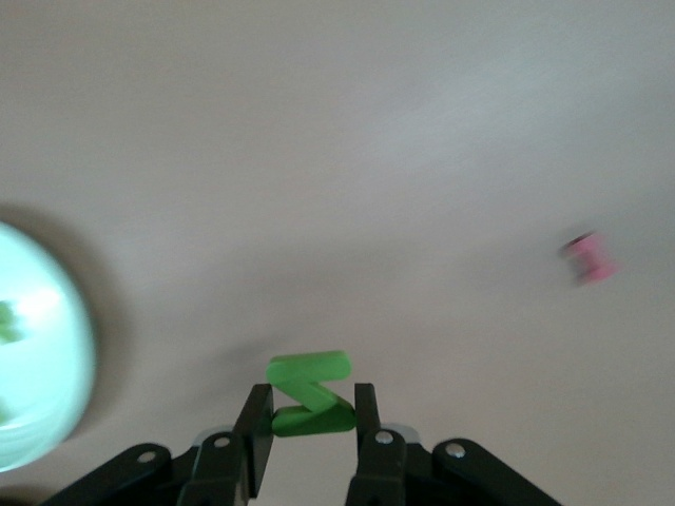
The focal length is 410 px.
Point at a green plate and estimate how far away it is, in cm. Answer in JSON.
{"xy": [47, 350], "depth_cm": 30.3}
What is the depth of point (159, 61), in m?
0.281
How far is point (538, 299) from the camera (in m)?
0.292
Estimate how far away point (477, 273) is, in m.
0.291
